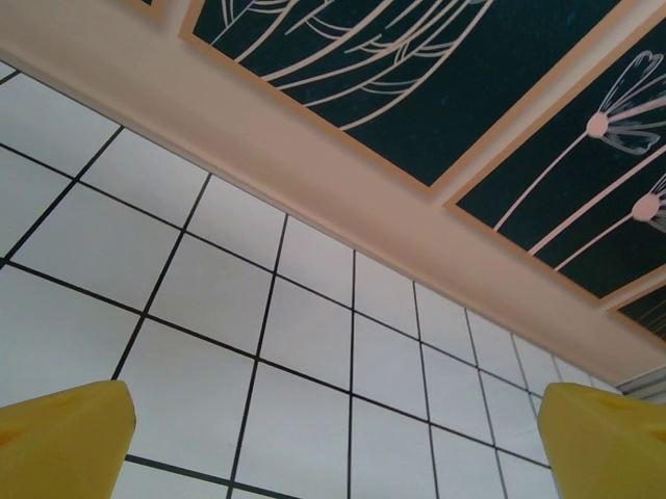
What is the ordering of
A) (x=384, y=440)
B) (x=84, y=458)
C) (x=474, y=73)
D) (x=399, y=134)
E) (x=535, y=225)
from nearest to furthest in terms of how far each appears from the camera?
1. (x=84, y=458)
2. (x=384, y=440)
3. (x=474, y=73)
4. (x=399, y=134)
5. (x=535, y=225)

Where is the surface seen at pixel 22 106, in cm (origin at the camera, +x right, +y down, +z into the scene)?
(-28.3, -13.3, 37.3)

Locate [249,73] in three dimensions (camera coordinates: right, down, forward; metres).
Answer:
(-0.084, -0.184, 0.423)

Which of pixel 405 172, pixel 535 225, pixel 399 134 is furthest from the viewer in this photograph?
pixel 535 225

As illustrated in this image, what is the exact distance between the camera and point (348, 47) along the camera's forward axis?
400mm

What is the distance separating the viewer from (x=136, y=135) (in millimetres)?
434

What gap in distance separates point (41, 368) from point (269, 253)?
228mm

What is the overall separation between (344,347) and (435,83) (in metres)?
0.286

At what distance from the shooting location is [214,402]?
1.028ft

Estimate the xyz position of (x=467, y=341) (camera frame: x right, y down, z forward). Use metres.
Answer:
(0.186, 0.122, 0.557)

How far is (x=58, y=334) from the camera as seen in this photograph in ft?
0.918

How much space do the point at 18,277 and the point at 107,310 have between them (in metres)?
0.062

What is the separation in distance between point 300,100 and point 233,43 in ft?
0.279

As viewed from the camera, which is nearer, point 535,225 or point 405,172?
point 405,172

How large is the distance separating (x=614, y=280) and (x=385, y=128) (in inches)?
16.53

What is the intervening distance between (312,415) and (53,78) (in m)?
0.424

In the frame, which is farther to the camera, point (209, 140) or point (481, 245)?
point (481, 245)

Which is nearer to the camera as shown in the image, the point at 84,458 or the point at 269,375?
the point at 84,458

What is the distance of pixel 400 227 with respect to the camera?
549mm

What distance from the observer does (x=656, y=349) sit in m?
0.707

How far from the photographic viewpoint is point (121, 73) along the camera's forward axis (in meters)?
0.429

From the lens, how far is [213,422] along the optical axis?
30.4cm

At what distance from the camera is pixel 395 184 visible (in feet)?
1.654
